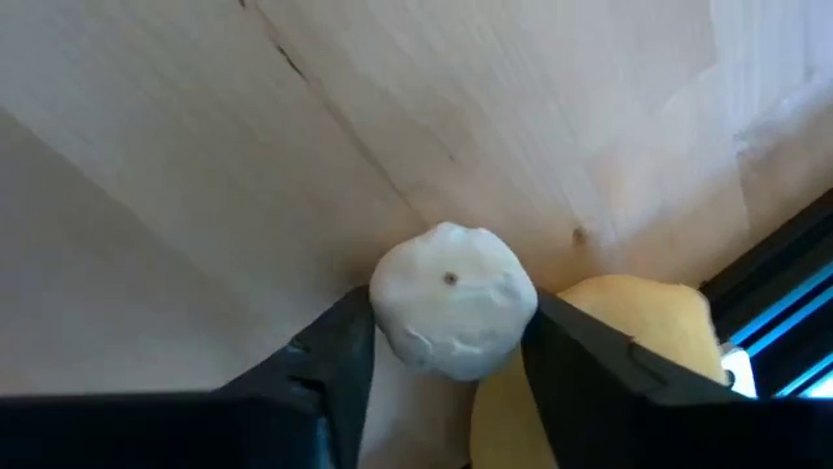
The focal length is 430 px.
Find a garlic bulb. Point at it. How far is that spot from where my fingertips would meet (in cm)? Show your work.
Where the fingertips would meet: at (456, 304), depth ≈ 10.9 cm
Garlic bulb: at (452, 288), depth ≈ 8.9 cm
Ahead = object depth - fingertip depth = 8.9 - 10.9 = -2.0 cm
Right of the fingertips ≈ -0.3 cm
Down from the fingertips ≈ -0.7 cm
Distance = √(ahead² + right² + down²) = √((-2.0)² + (-0.3)² + (-0.7)²) = 2.1 cm
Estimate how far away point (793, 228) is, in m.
0.15
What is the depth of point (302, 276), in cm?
10.7
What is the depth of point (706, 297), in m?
0.15
